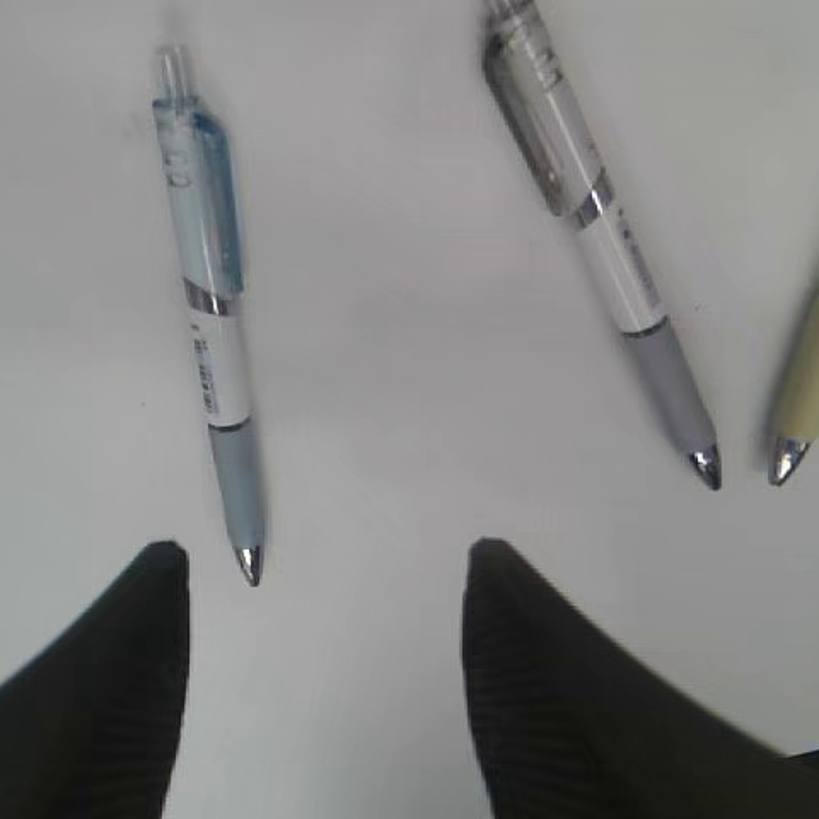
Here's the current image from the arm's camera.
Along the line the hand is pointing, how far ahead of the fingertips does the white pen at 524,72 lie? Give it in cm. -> Roughly 9.8 cm ahead of the tips.
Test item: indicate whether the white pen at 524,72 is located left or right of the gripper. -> Pretty sure it's right.
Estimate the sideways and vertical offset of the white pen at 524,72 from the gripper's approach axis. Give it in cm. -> The gripper should go 4.4 cm to the right and 7.0 cm up.
